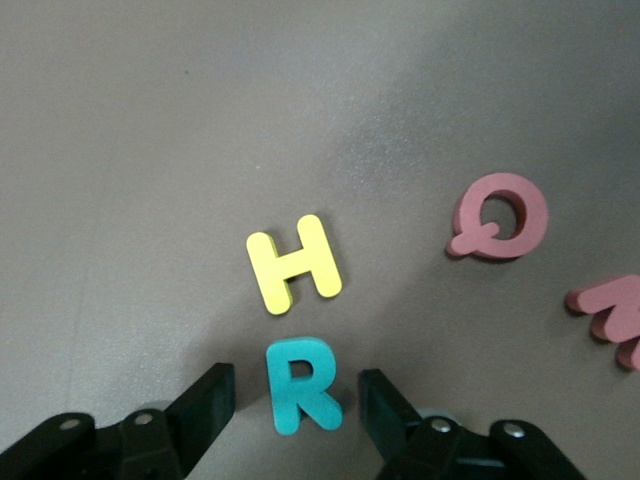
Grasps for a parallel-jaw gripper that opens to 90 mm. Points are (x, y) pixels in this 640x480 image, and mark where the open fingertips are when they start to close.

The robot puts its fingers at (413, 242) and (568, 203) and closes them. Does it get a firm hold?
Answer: Yes

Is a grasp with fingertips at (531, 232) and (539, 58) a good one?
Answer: No

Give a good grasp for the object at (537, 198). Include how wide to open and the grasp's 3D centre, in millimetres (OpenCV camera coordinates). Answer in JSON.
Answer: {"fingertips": [[470, 151], [518, 285]], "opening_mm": 54, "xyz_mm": [65, -10, 147]}

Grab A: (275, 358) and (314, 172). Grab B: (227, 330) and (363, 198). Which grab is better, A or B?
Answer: B

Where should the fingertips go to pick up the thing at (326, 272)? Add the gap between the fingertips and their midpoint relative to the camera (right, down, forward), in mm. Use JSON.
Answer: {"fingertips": [[231, 286], [359, 242]], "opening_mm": 52, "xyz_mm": [-11, 8, 150]}

